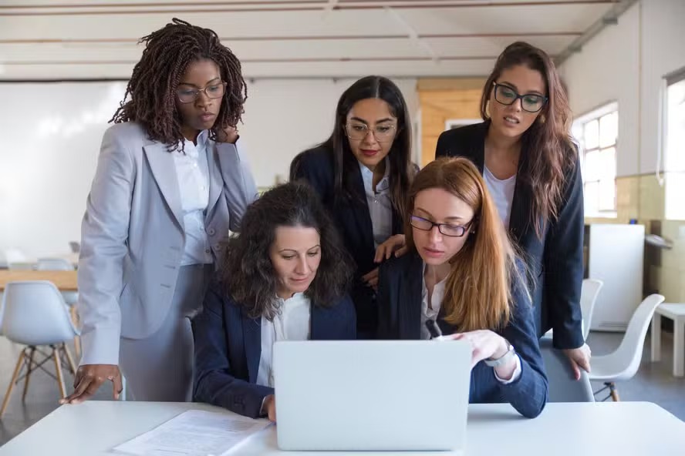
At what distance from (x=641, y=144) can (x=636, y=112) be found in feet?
1.12

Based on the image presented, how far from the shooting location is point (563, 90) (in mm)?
1853

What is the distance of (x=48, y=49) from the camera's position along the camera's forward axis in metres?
9.12

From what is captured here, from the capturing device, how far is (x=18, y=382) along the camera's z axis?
4.22 metres

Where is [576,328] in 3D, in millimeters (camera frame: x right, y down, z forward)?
(687, 296, 1852)

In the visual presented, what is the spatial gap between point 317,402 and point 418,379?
180mm

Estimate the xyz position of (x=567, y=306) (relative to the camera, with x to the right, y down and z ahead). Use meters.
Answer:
(0.67, 0.24, 1.88)

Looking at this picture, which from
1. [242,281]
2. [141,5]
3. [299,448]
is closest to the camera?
[299,448]

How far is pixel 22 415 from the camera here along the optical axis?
3.56 m

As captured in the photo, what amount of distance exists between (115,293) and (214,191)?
398mm

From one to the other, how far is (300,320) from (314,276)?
125 mm

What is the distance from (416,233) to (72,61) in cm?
953

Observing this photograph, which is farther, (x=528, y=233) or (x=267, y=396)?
(x=528, y=233)

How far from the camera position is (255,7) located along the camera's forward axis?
7.60 meters

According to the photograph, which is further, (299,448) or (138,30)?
(138,30)

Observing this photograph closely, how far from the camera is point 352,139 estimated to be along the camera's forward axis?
1903 millimetres

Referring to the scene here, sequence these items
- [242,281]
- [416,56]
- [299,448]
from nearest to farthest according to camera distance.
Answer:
[299,448] → [242,281] → [416,56]

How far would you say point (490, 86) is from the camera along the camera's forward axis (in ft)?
6.26

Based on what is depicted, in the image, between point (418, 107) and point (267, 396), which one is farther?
point (418, 107)

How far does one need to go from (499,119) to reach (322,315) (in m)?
0.77

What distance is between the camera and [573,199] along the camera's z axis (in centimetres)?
188

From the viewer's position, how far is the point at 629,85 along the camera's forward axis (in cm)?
640

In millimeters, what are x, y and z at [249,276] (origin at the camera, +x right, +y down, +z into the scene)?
(-239, 126, 1619)
